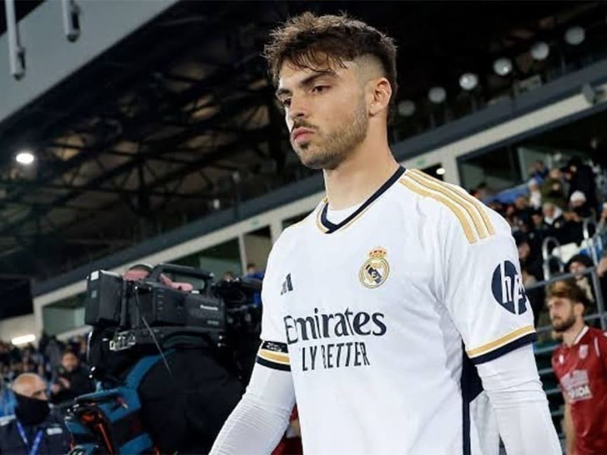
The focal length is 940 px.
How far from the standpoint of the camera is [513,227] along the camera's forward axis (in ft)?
35.1

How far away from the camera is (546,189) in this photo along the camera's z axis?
1285 cm

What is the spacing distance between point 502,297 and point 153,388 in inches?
93.2

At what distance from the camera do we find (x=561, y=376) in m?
5.20

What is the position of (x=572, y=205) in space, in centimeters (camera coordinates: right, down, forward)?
(308, -26, 1079)

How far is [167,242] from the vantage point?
71.0ft

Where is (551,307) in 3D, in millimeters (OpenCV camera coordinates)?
(1399, 449, 5301)

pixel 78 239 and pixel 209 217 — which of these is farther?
pixel 78 239

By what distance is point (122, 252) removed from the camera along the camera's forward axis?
22.9 m

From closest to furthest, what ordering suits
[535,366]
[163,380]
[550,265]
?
[535,366] → [163,380] → [550,265]

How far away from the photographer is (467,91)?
16243mm

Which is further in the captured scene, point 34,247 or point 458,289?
point 34,247

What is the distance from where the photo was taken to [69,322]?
2507 cm

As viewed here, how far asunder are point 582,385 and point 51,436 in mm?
3544

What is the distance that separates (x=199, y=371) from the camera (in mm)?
3705

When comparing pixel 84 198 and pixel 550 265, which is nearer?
pixel 550 265

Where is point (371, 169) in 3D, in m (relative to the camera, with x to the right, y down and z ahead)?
(0.13, -0.11, 1.83)

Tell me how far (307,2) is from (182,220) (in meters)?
8.43

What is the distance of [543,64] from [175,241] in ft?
31.9

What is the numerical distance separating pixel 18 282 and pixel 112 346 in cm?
3102

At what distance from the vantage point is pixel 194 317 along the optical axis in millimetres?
3813

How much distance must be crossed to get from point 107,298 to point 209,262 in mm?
16811

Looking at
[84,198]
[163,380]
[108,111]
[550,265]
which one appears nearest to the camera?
[163,380]
